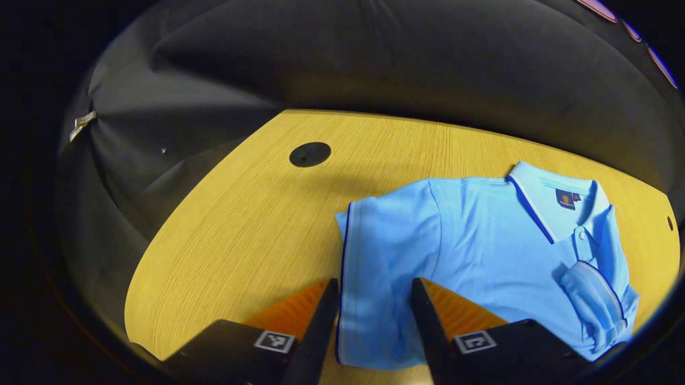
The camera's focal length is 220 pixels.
Taking depth into account, the black round grommet at (310, 154) and the light blue polo shirt at (499, 246) are 224 mm apart.
Taking depth into account, pixel (282, 94) and the wooden table at (241, 232) are 238 mm apart.
Taking depth into account, pixel (442, 75) and pixel (488, 158) are 125 mm apart.
Taking depth into account, pixel (403, 60) and pixel (424, 328) are 271 mm apart.
Taking depth into account, pixel (286, 113) and pixel (333, 108) are 83 mm apart.
